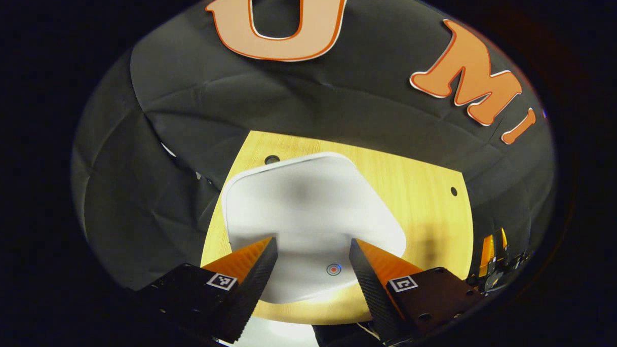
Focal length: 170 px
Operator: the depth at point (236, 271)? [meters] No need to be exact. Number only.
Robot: 0.08
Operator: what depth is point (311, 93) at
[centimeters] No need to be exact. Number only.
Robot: 36
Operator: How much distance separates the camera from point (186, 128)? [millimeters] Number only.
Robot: 445
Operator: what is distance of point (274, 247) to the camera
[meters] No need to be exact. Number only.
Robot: 0.14
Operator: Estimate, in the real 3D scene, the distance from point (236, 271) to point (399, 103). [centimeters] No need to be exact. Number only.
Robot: 46
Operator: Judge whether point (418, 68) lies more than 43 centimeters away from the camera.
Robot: No
